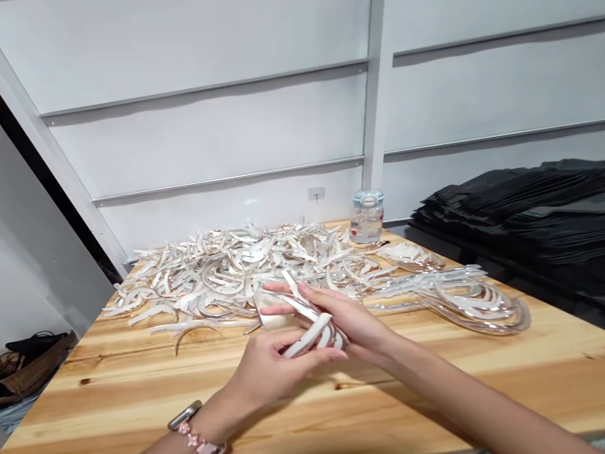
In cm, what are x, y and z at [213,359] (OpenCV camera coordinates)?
(-13.2, 27.0, 34.5)

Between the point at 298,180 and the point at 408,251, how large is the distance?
0.422 metres

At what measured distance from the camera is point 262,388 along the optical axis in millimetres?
217

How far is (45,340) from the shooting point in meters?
0.902

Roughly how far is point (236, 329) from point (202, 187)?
23.07 inches

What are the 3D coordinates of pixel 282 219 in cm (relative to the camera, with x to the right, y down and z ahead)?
(-7.3, -3.1, 89.7)

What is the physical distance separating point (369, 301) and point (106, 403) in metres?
0.457

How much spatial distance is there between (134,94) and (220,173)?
33.3cm

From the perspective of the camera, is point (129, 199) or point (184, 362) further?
point (129, 199)

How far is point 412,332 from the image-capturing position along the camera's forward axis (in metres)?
0.419

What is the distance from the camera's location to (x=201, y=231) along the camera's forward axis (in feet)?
2.669

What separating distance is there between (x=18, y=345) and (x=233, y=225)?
4.287 feet

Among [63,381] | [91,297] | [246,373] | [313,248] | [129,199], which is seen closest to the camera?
[246,373]

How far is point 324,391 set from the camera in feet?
0.991

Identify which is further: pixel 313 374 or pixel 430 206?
pixel 430 206

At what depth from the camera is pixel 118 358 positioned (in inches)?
13.11

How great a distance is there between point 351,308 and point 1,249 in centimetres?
134.1

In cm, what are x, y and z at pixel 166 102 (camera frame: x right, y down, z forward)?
(-35.3, -43.3, 65.1)

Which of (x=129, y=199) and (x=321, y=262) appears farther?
(x=129, y=199)

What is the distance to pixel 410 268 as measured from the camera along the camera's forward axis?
1.979ft

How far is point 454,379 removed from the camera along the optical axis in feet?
0.811

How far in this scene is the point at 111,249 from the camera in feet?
2.426

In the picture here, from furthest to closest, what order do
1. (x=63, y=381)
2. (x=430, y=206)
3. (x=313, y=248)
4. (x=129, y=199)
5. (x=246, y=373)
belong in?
1. (x=430, y=206)
2. (x=129, y=199)
3. (x=313, y=248)
4. (x=63, y=381)
5. (x=246, y=373)
